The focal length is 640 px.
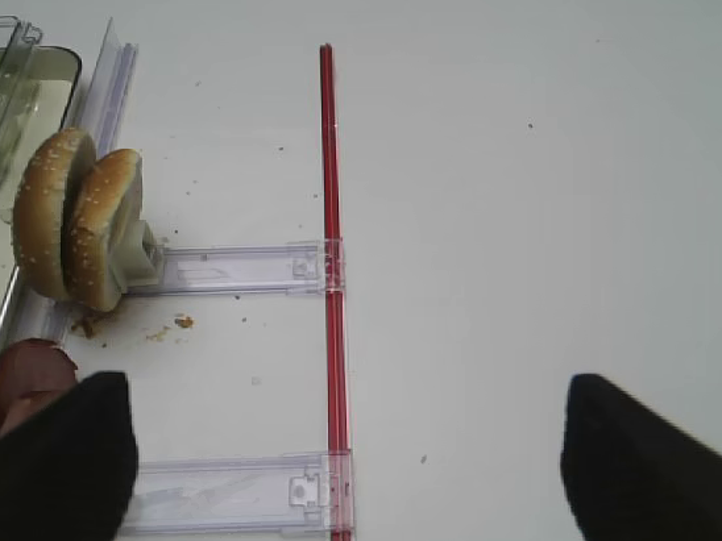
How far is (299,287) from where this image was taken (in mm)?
400

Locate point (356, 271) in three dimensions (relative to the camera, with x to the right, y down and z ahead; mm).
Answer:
(-3, 1, 407)

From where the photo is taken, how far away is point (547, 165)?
1.520ft

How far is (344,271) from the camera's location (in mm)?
407

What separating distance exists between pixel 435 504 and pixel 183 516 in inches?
4.91

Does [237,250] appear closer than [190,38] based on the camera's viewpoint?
Yes

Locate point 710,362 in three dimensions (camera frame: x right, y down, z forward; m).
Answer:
(0.200, 0.052, 0.377)

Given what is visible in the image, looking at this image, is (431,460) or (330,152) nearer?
(431,460)

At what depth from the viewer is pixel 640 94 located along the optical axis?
0.509 meters

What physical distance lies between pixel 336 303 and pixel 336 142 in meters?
0.139

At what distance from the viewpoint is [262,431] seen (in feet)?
1.142

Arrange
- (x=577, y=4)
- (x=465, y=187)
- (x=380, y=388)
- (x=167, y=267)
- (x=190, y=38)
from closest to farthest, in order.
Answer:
(x=380, y=388), (x=167, y=267), (x=465, y=187), (x=190, y=38), (x=577, y=4)

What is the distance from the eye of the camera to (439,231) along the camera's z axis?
42.8cm

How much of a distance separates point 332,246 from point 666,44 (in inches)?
13.86

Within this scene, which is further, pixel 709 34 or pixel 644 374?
pixel 709 34

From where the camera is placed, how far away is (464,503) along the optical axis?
330mm

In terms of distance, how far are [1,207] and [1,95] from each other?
0.082 meters

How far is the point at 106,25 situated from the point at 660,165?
46.3 cm

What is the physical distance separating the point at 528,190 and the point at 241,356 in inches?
8.95

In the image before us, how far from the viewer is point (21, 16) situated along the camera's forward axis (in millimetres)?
553

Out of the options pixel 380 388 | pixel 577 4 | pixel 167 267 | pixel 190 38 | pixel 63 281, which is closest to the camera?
pixel 63 281

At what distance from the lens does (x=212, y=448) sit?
343 millimetres

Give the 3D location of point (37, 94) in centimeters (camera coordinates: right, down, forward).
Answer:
(-24.9, -13.6, 49.1)
